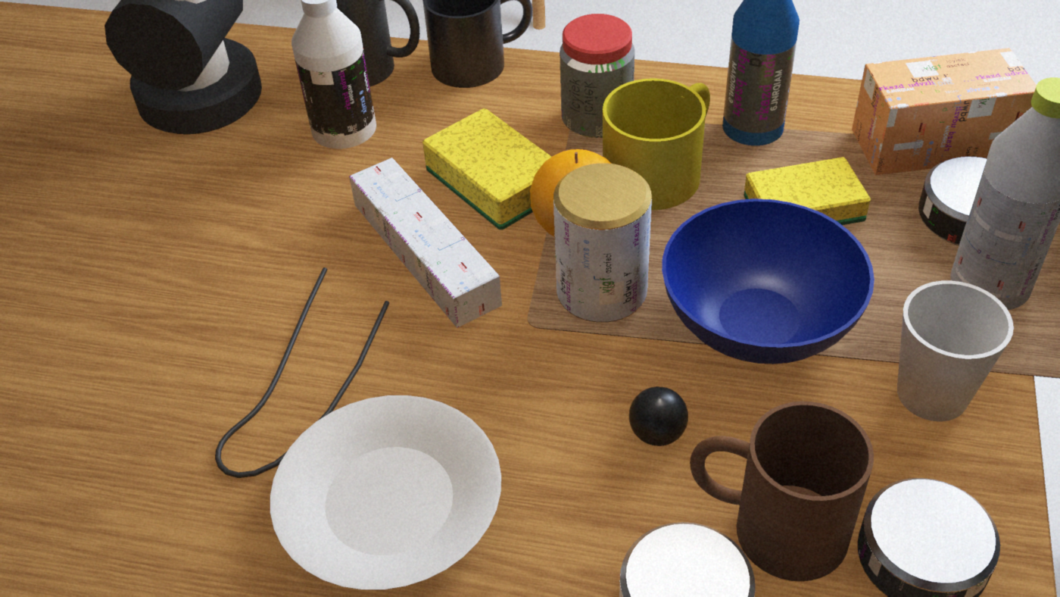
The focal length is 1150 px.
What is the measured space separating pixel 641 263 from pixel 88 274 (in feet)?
1.56

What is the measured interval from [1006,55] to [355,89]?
584mm

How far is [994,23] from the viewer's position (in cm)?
247.8

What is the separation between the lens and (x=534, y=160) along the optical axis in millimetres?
1011

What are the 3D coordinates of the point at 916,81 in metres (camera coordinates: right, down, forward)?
(0.336, -0.189, 1.001)

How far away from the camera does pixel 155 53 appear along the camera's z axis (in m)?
1.06

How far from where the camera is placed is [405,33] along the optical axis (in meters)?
2.54

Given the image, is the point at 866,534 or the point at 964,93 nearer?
the point at 866,534

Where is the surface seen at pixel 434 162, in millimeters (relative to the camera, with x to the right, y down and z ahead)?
(-86, -123, 1038)

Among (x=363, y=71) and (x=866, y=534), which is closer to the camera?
(x=866, y=534)

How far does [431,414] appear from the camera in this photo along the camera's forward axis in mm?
847

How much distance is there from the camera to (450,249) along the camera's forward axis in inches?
36.94

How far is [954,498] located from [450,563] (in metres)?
0.33

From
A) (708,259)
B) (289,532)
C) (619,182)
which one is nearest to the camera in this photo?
(289,532)

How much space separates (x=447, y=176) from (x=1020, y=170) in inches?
18.66

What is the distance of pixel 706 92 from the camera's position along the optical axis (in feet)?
3.39

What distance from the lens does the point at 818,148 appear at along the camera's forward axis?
3.481 ft
